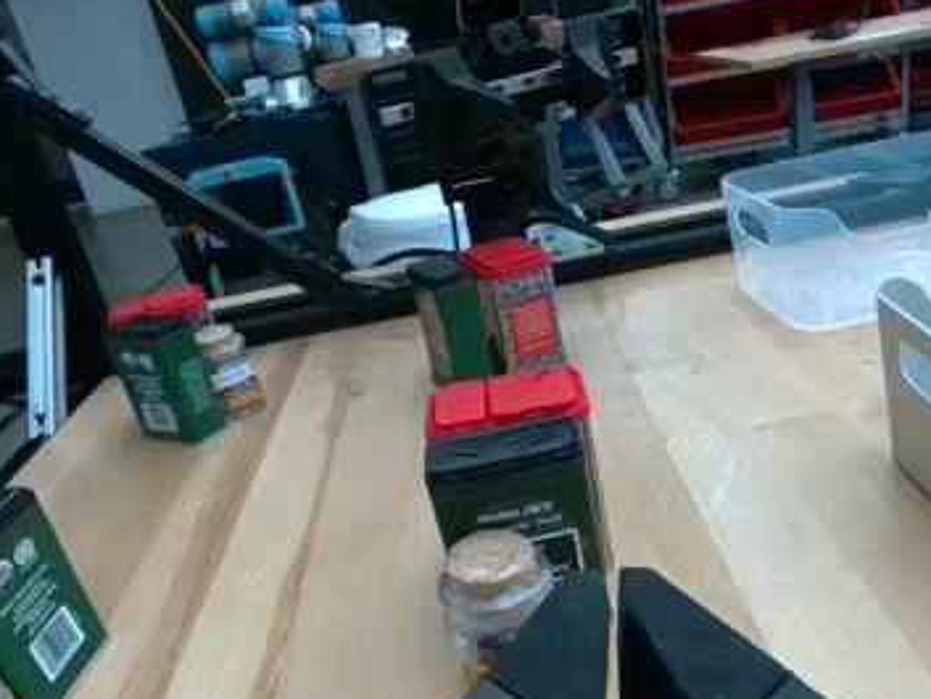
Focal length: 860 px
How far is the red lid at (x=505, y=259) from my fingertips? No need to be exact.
roughly 44 centimetres
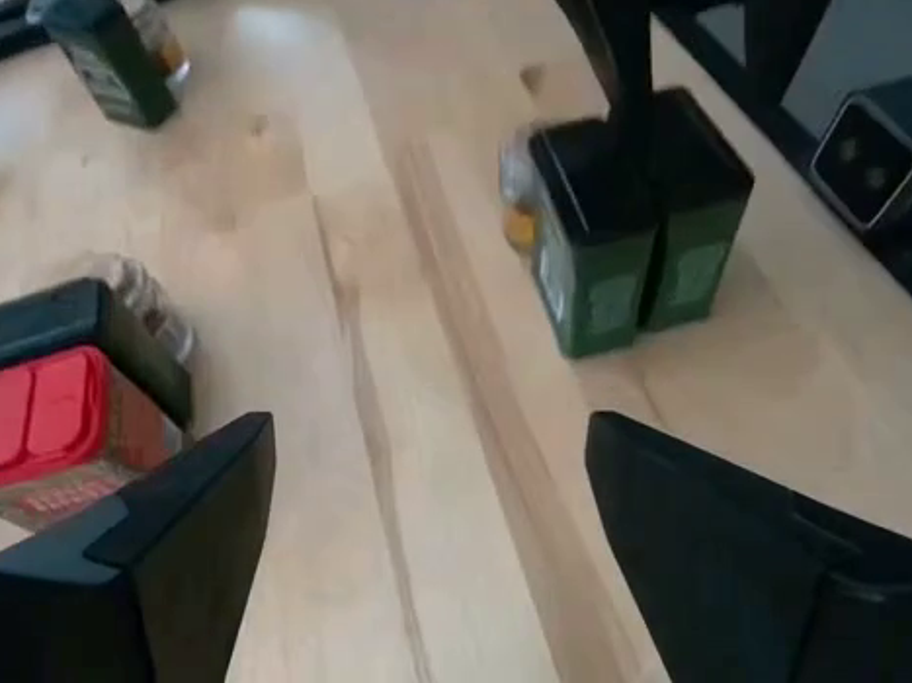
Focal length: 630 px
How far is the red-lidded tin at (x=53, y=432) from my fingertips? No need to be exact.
roughly 16 centimetres
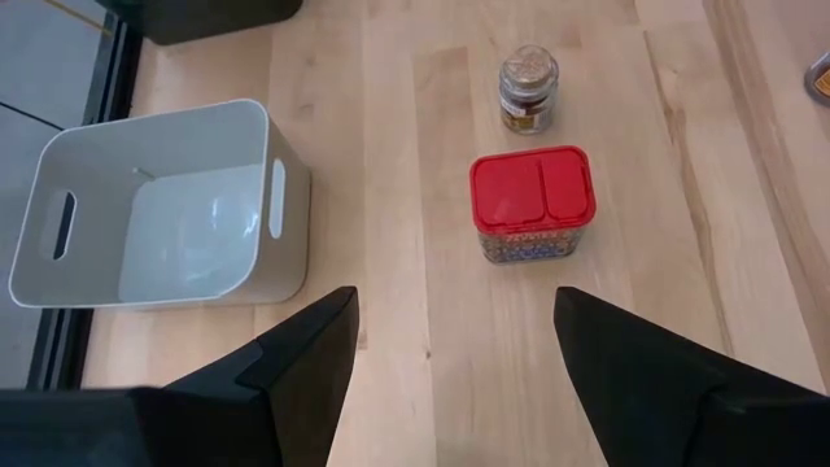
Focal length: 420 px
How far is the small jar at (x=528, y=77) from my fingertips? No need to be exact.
roughly 22 centimetres
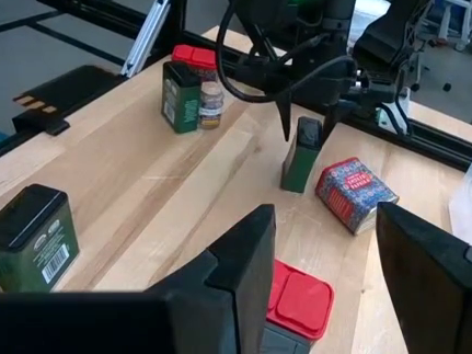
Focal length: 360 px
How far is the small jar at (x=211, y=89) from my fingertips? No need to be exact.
roughly 41 centimetres
